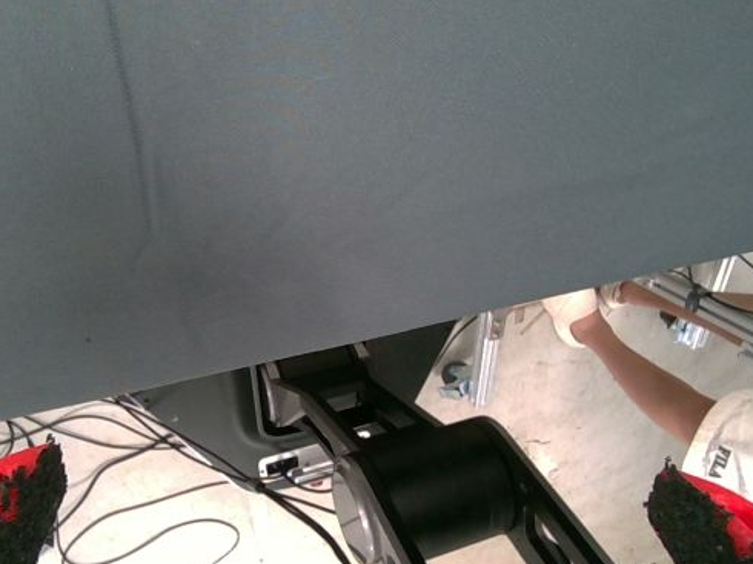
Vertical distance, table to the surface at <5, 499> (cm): 16.5
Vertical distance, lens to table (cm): 23.3
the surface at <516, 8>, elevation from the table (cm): 0.0
